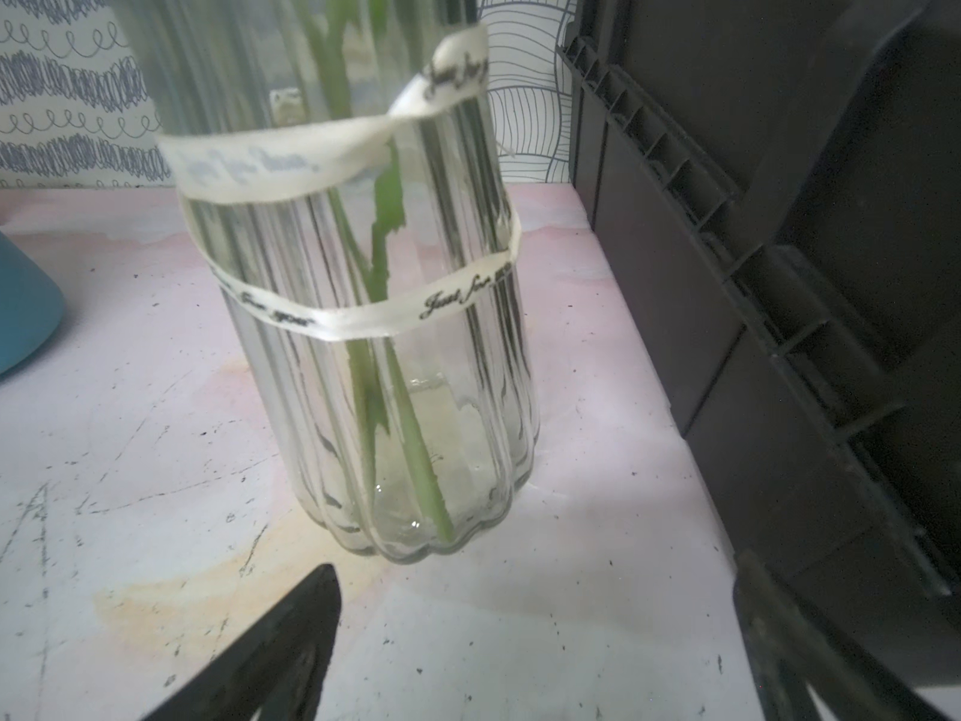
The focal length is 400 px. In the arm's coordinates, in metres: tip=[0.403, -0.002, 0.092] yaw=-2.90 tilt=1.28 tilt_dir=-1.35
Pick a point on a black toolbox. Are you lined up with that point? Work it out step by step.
Black toolbox: at (844, 171)
Spot straight below the gripper: (522, 662)
Gap right in the picture ~ 0.078 m
Gap up in the picture ~ 0.075 m
Picture right, in the arm's axes = (cos(yaw), sin(yaw)) = (cos(-2.90), sin(-2.90)) = (-0.971, -0.239)
Picture up, in the arm's axes = (-sin(yaw), cos(yaw)) = (0.239, -0.971)
Move = gap right * picture right + gap up * picture up = 0.078 * (-0.971, -0.239) + 0.075 * (0.239, -0.971) = (-0.058, -0.091) m
Goal = tip + move = (0.403, -0.002) + (-0.058, -0.091) = (0.345, -0.093) m
Distance to move = sqrt((-0.058)**2 + (-0.091)**2) = 0.108 m
Lined up (within 0.02 m)? 0.108 >= 0.02, so no
